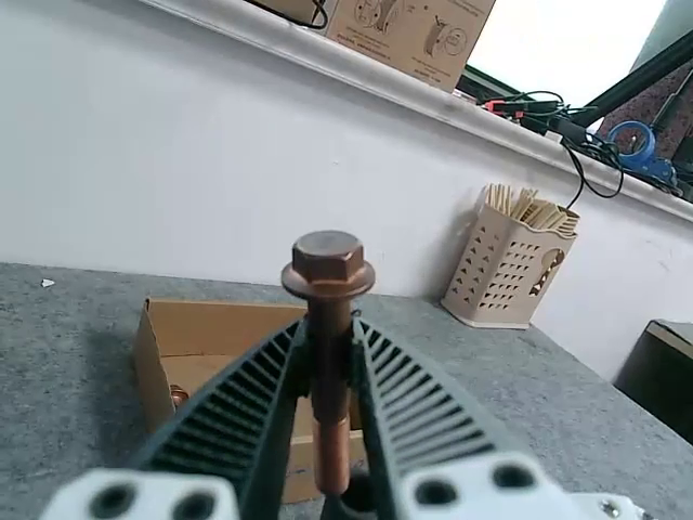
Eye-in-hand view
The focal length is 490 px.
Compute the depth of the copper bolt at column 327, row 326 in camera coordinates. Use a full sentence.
Along the camera's viewing axis, the copper bolt at column 327, row 326 is 11.9 centimeters out.

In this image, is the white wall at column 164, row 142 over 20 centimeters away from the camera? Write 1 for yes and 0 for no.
1

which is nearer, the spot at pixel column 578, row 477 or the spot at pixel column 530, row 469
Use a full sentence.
The spot at pixel column 578, row 477 and the spot at pixel column 530, row 469 differ in depth, and the closer of them is the spot at pixel column 530, row 469.

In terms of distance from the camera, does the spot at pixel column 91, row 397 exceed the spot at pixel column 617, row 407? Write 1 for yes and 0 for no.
0

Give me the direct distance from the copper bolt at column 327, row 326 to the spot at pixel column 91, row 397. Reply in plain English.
Straight-line distance, the copper bolt at column 327, row 326 to the spot at pixel column 91, row 397: 27.2 centimeters.

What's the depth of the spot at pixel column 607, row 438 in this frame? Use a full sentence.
In this image, the depth of the spot at pixel column 607, row 438 is roughly 56.4 centimeters.

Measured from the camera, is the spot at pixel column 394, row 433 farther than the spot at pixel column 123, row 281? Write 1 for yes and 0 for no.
0

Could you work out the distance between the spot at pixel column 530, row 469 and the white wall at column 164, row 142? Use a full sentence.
The distance separating the spot at pixel column 530, row 469 and the white wall at column 164, row 142 is roughly 43.8 centimeters.

